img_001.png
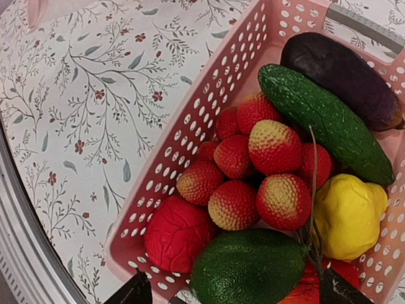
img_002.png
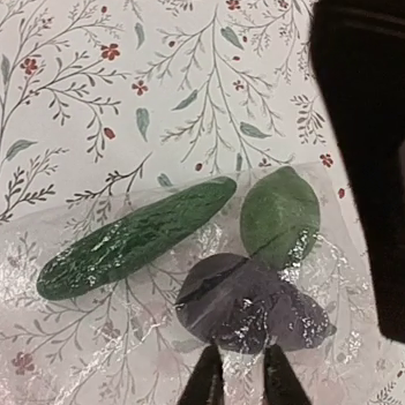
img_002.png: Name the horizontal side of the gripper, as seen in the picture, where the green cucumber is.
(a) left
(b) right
a
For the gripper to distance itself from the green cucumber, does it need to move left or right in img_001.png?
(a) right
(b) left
b
